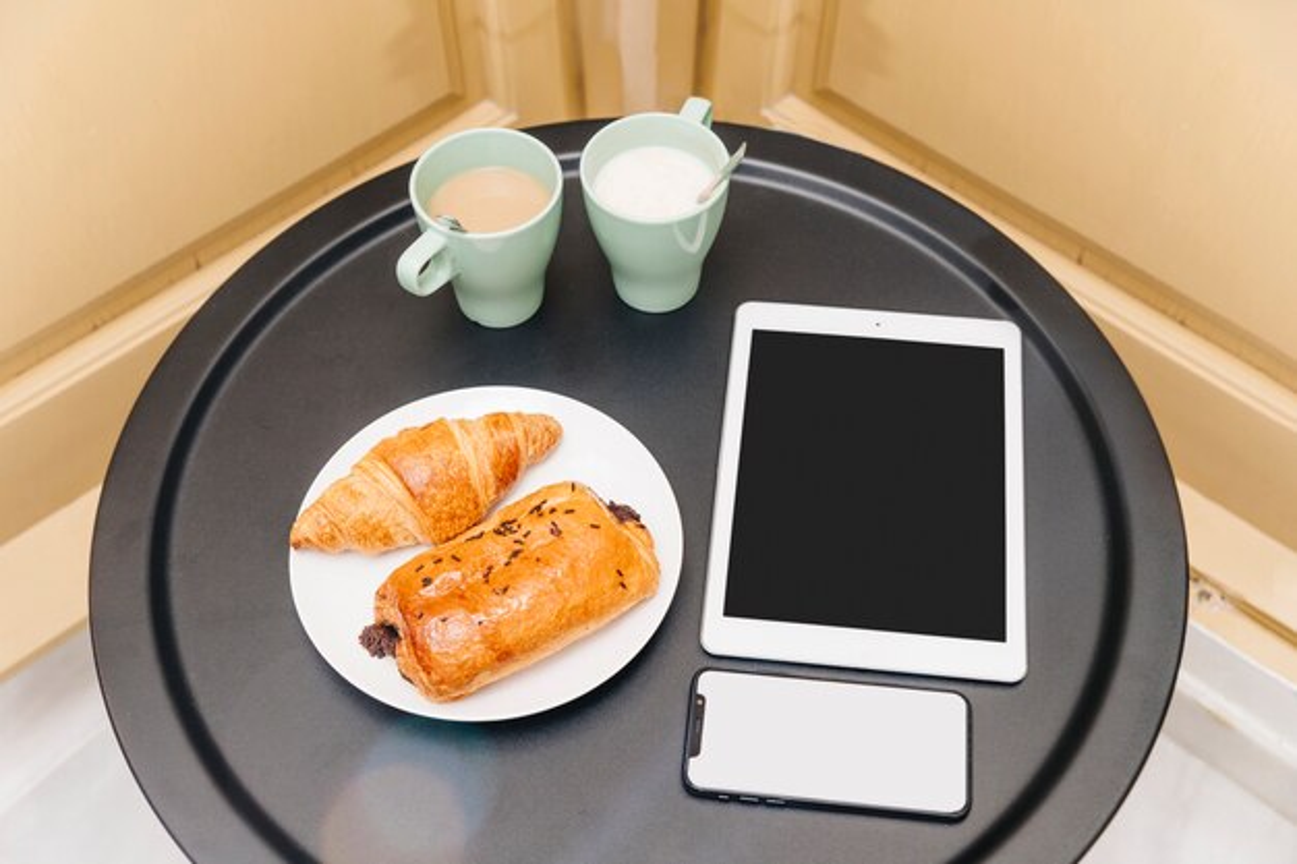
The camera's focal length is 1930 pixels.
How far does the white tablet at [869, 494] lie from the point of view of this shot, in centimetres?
108.8

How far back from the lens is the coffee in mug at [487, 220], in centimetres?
111.9

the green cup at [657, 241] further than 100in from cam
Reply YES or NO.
NO

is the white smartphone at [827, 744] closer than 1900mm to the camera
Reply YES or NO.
YES

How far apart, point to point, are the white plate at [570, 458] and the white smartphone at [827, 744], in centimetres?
22.0

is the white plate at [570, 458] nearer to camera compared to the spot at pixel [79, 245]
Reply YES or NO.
YES

